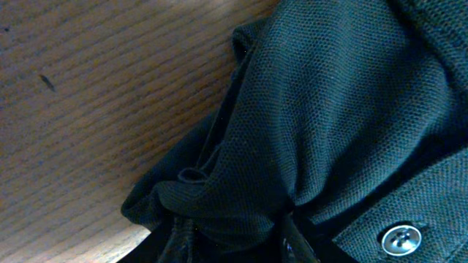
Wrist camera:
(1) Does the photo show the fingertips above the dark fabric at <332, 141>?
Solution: No.
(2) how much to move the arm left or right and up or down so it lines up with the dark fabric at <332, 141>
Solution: Jog 1.4 inches right and 1.2 inches up.
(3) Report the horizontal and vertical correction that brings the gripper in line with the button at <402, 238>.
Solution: 2.6 inches right and 0.3 inches down, roughly.
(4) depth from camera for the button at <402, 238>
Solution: Approximately 3.6 inches.
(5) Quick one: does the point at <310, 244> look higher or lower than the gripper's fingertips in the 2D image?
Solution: The point at <310, 244> is lower in the 2D image.
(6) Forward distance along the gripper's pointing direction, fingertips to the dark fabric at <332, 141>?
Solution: About 0.2 inches, forward only.
